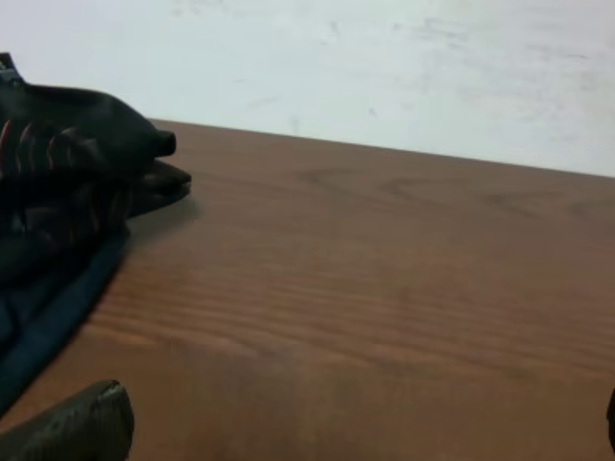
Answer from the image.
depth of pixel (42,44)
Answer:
Maybe 61.0cm.
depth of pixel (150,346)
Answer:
Maybe 32.7cm.
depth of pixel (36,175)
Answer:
Maybe 29.1cm.
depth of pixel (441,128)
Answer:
Maybe 59.8cm.
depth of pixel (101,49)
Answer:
Maybe 60.3cm.
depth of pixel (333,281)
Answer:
Maybe 39.3cm.
